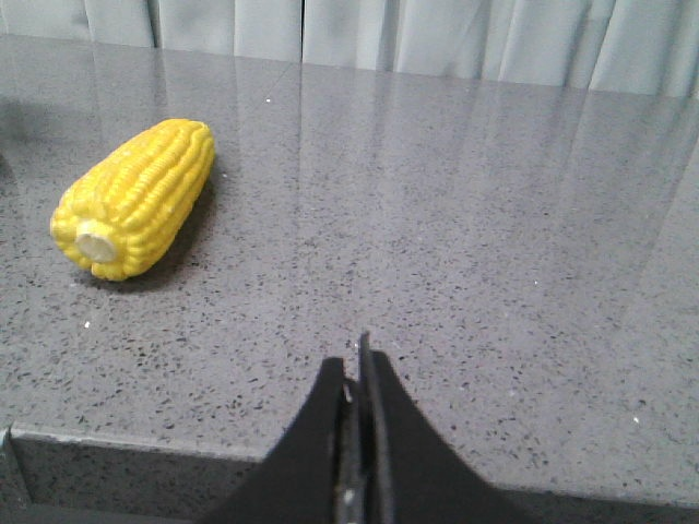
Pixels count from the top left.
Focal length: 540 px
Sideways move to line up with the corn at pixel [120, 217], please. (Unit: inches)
4.0 inches left
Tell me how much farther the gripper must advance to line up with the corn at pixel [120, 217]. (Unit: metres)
About 0.127 metres
